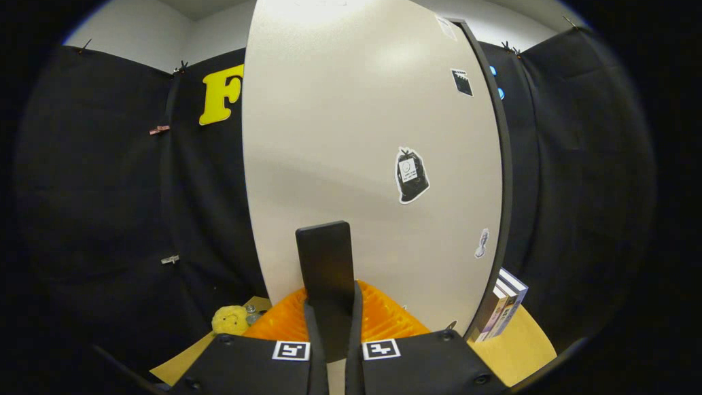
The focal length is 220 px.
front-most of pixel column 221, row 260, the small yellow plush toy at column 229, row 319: small yellow plush toy at column 229, row 319
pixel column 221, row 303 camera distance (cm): 81.4
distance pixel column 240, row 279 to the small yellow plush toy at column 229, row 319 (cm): 32.0
